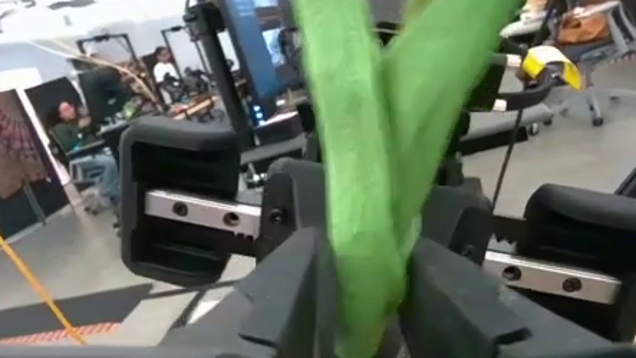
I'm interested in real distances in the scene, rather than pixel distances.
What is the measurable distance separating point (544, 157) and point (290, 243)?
10.486ft

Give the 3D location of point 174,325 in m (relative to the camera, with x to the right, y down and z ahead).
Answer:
(-0.773, 0.788, 2.503)

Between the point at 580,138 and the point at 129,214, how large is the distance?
336.9 cm

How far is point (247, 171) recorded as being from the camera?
4.101ft

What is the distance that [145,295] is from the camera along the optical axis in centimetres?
294.3

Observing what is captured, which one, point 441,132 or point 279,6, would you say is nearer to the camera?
point 441,132

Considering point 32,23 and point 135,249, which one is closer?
point 135,249

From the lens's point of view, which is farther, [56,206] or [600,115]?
[56,206]

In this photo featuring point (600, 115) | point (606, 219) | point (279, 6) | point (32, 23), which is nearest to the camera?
point (606, 219)

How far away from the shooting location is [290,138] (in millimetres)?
1235

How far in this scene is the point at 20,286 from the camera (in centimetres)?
377.8

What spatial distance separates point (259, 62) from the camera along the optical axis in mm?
1151

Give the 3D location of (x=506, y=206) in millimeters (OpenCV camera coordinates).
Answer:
(1021, 148, 2526)

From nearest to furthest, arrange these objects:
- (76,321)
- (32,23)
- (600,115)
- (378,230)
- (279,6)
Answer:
(378,230) < (279,6) < (76,321) < (600,115) < (32,23)

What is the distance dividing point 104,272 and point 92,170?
1.151m

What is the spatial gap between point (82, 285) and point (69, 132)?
5.313ft

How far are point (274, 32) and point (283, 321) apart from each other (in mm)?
1278

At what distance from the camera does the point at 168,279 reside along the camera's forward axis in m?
0.184

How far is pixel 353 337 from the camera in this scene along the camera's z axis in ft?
0.304

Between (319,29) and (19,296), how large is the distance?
14.115 feet

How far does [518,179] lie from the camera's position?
9.148ft

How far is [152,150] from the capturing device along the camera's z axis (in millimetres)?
176

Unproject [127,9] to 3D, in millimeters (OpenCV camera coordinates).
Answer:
(-2019, -1791, 4861)
